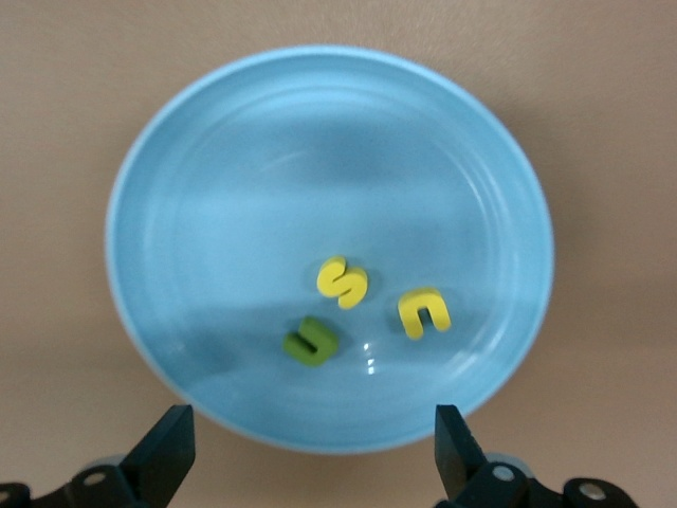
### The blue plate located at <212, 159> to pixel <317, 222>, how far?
Estimated: 2.2 inches.

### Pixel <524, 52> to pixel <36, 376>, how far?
Estimated: 12.3 inches.

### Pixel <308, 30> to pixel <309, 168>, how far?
Estimated: 2.2 inches.

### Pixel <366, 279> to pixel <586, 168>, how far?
Estimated: 4.4 inches.

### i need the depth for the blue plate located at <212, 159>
7.1 inches, roughly.

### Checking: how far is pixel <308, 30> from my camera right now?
About 6.6 inches.

